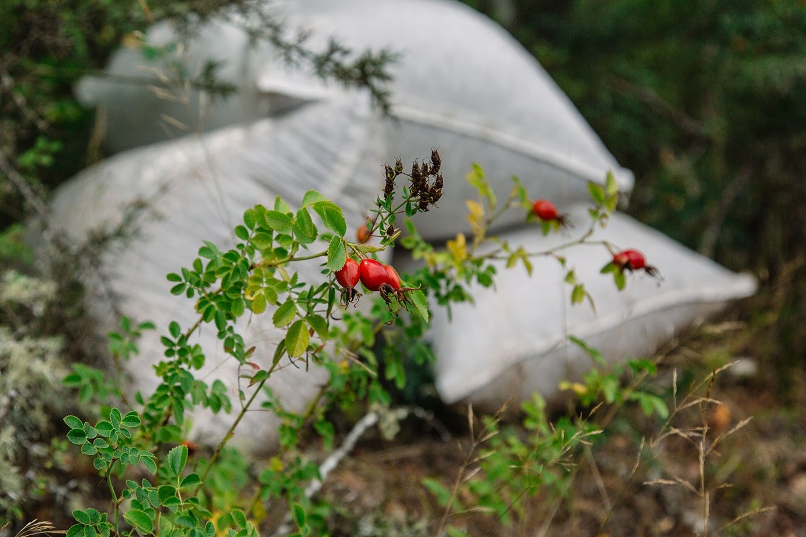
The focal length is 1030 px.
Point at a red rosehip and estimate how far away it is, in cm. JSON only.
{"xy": [633, 262], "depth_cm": 67.9}
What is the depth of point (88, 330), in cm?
91.6
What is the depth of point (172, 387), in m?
0.641
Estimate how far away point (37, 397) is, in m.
0.811
